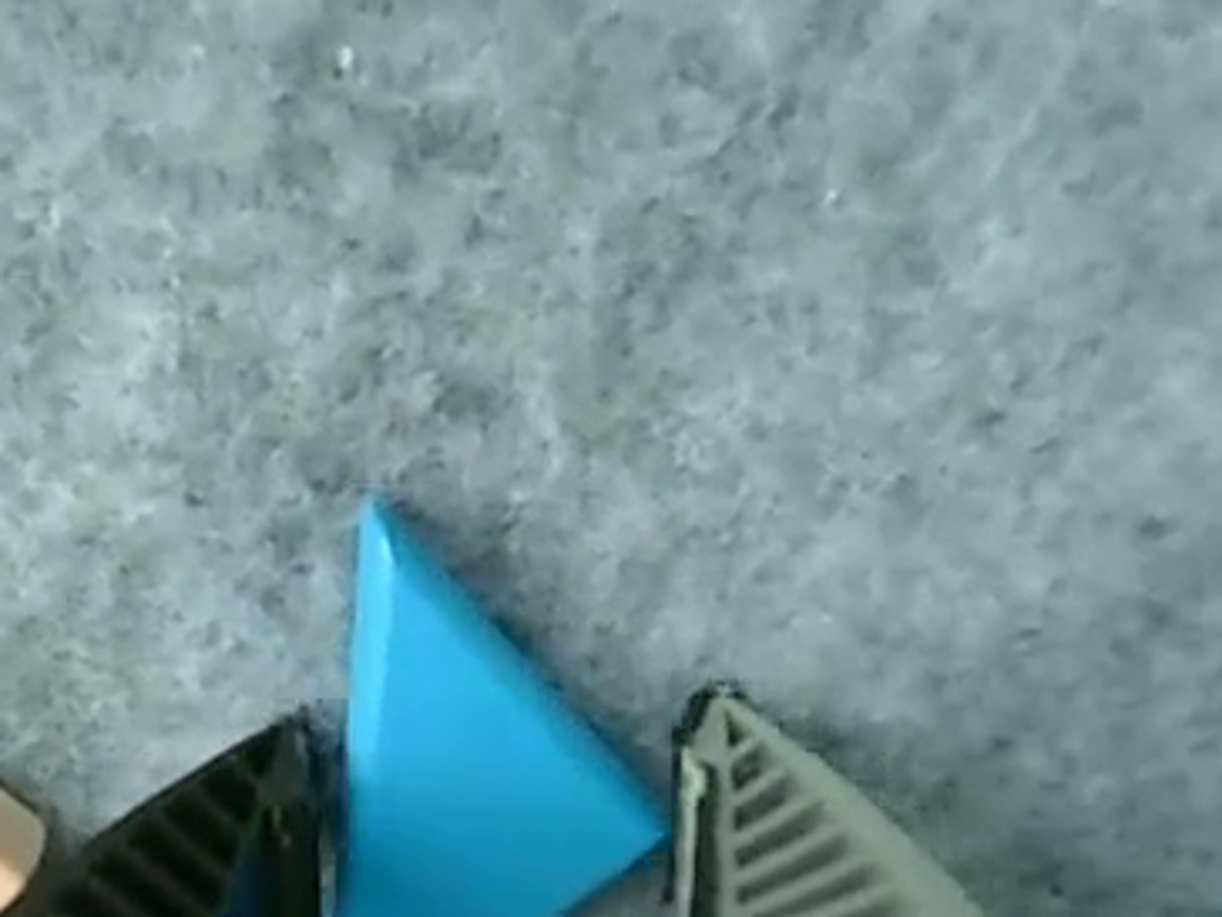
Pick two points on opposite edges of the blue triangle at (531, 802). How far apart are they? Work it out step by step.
Real size ≈ 2.4 cm
Opposite edges: (347, 788), (658, 812)
Apparent size = √((658 − 347)² + (812 − 788)²) = 312 px
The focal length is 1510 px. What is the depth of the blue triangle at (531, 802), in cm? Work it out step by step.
Distance = focal length × real size / apparent size = 1510 × 2.4 / 312 = 11.6 cm
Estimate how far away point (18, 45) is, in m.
0.103
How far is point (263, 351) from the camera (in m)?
0.110
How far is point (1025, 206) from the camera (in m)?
0.104
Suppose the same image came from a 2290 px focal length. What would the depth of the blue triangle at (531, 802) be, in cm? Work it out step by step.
Distance = focal length × real size / apparent size = 2290 × 2.4 / 312 = 17.6 cm
